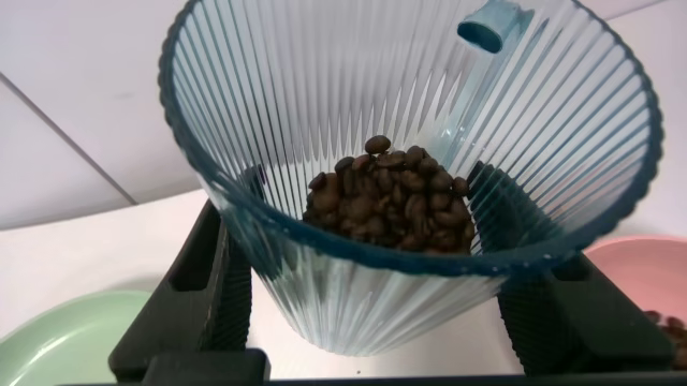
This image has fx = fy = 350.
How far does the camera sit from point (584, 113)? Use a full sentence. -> The camera sees point (584, 113) at a depth of 8.4 centimeters.
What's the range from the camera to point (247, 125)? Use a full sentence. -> The z-distance from the camera to point (247, 125) is 10.8 centimeters.
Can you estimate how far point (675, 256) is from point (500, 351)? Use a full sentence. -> The distance separating point (500, 351) and point (675, 256) is roughly 10.9 centimeters.
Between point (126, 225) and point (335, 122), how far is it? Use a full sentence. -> Going straight from point (335, 122) to point (126, 225) covers 29.9 centimeters.
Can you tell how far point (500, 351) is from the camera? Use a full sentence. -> Looking through the camera, point (500, 351) is about 22.5 centimeters away.
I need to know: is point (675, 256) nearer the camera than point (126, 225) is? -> yep
